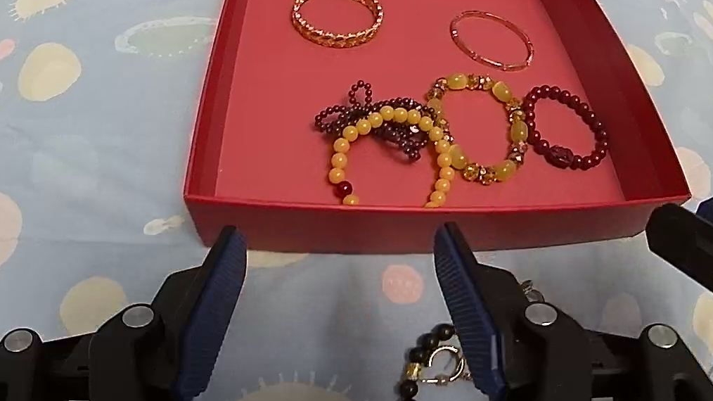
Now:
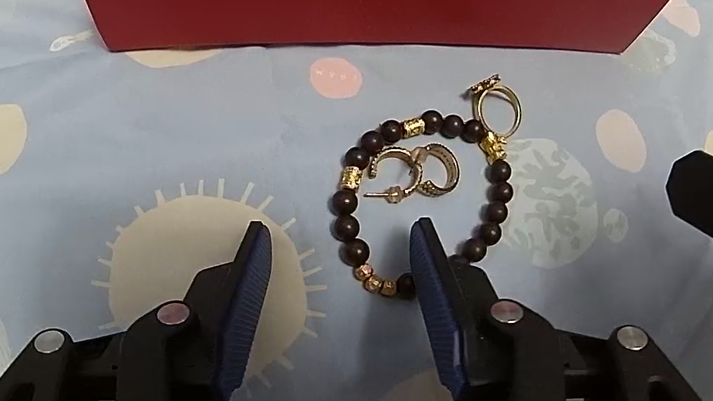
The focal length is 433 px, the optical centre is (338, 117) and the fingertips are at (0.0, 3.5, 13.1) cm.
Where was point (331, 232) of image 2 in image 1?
out of view
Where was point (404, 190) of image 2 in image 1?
[450, 377]
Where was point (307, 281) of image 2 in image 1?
out of view
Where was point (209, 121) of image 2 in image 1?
[300, 321]
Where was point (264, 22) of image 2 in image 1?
[348, 244]
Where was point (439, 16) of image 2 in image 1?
[491, 239]
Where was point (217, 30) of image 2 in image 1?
[306, 244]
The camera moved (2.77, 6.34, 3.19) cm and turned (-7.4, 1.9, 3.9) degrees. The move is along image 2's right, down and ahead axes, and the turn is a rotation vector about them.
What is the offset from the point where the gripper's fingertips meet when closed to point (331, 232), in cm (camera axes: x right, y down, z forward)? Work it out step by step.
Same point in image 1: out of view, so can't triangulate
Depth by eye ≈ 13.0 cm
Right of the camera = (x - centre x) * depth / focal length = (331 - 338) * 13.0 / 433 = -0.2 cm
Down from the camera = (y - centre y) * depth / focal length = (232 - 117) * 13.0 / 433 = 3.5 cm
Offset = (right, down, depth) - fingertips = (-0.2, 3.5, 13.0) - (0.0, 3.5, 13.1) = (-0.2, 0.0, -0.1) cm
Between the fingers? yes
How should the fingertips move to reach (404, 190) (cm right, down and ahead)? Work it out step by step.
Same point in image 1: (450, 377)
Lens distortion: too large to triangulate
Depth by eye ≈ 14.0 cm
Right of the camera = (x - centre x) * depth / focal length = (404 - 338) * 14.0 / 433 = 2.1 cm
Down from the camera = (y - centre y) * depth / focal length = (190 - 117) * 14.0 / 433 = 2.4 cm
Offset = (right, down, depth) - fingertips = (2.1, 2.4, 14.0) - (0.0, 3.5, 13.1) = (2.1, -1.1, 0.9) cm
Between the fingers? maybe
